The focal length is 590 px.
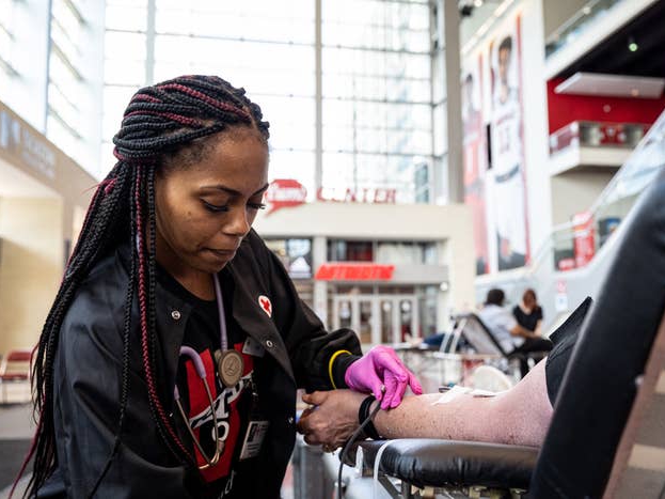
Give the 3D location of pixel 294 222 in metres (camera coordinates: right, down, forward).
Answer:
(-1.07, -0.74, 16.35)

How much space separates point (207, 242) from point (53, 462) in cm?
52

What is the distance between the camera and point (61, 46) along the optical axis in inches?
245

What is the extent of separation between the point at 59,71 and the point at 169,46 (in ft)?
30.6

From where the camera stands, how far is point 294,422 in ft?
4.37

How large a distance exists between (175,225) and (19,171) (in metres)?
9.55

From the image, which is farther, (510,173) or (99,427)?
(510,173)

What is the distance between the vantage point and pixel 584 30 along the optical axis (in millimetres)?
15357

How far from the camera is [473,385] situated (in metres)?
4.07

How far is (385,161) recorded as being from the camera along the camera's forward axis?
66.4 ft

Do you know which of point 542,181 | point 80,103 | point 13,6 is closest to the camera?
point 13,6

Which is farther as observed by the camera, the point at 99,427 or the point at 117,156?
the point at 117,156

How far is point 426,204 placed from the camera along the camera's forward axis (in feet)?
56.3

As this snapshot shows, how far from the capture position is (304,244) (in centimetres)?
1683

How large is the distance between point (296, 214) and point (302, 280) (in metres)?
1.94

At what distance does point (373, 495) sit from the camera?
3.68ft

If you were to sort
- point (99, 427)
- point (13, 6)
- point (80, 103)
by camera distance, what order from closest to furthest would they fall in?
point (99, 427) < point (13, 6) < point (80, 103)

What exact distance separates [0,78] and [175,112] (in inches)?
359

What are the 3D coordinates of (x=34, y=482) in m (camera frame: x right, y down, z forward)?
(-0.57, 0.44, 1.11)

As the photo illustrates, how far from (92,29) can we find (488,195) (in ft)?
64.4

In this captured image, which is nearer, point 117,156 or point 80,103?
point 117,156

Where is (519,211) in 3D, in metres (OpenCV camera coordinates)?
(6.29, -1.29, 19.69)

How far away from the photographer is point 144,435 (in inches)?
38.4
